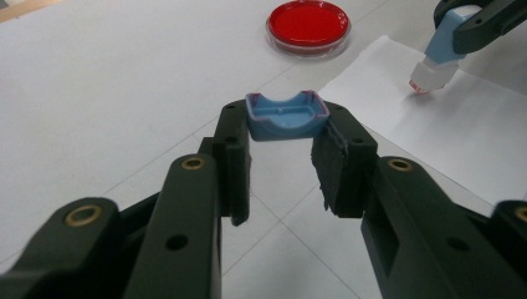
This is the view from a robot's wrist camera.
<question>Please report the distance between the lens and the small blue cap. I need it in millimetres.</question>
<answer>110</answer>
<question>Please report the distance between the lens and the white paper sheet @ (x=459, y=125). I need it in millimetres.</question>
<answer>194</answer>
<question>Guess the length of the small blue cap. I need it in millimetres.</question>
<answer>31</answer>
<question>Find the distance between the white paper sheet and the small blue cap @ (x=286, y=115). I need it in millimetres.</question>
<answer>157</answer>
